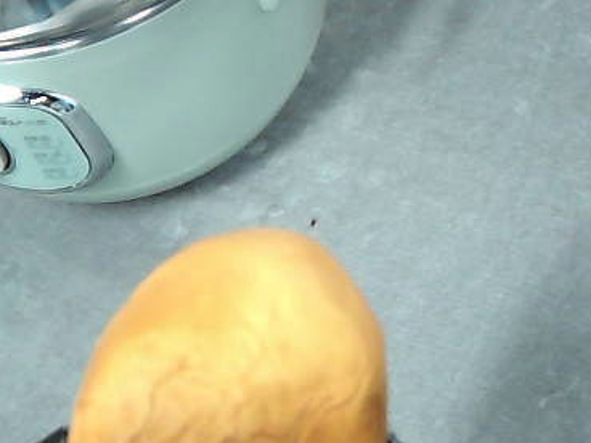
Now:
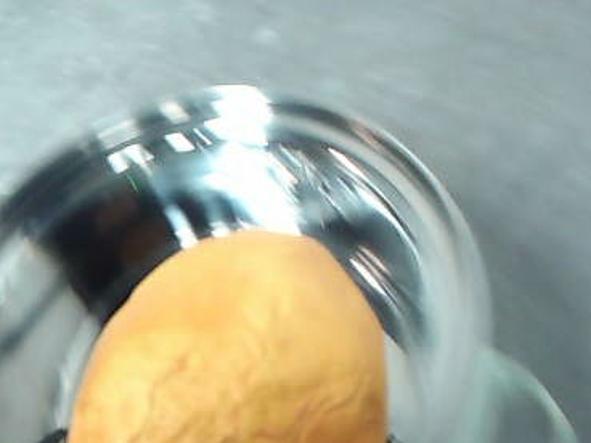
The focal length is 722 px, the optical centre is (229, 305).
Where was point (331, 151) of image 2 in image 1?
out of view
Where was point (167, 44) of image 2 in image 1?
out of view
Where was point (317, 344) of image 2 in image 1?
moved
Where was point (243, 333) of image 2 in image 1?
moved
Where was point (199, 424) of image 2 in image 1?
moved
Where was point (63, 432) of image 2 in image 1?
on the gripper
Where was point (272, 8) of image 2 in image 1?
out of view
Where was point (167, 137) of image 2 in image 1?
out of view
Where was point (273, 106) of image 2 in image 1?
out of view
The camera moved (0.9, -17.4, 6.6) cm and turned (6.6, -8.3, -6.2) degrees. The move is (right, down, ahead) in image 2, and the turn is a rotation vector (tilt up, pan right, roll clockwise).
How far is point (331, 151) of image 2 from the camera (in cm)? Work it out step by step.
Same point in image 1: out of view, so can't triangulate
Depth by eye ≈ 31.2 cm
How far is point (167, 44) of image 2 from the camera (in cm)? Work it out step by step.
Same point in image 1: out of view, so can't triangulate
Depth by eye ≈ 59.4 cm
